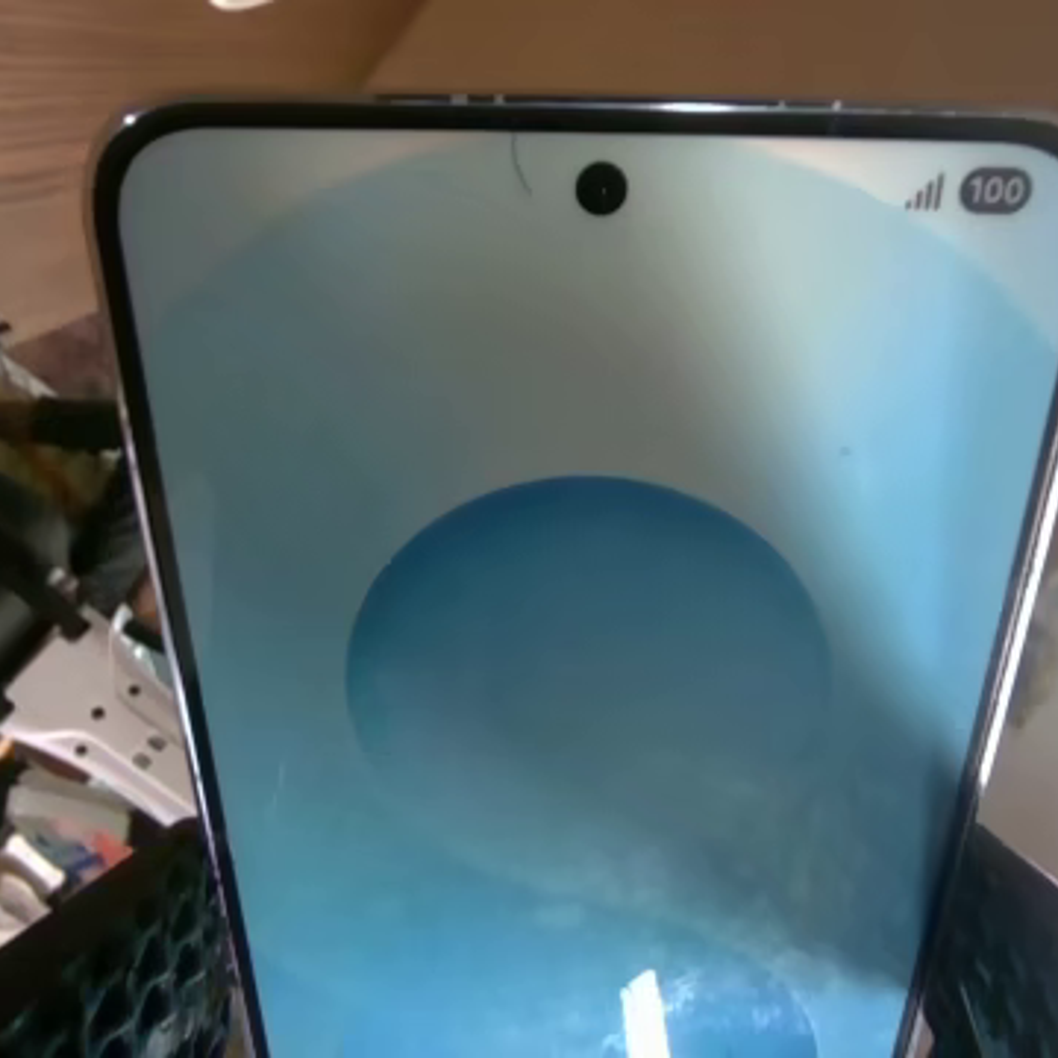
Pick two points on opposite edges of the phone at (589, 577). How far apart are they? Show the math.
Physical size ≈ 7.0 cm
Opposite edges: (160, 577), (1035, 577)
Apparent size = 1035 - 160 = 875 px
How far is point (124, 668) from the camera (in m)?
0.45
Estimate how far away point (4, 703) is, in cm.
42.3
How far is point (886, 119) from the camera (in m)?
0.06
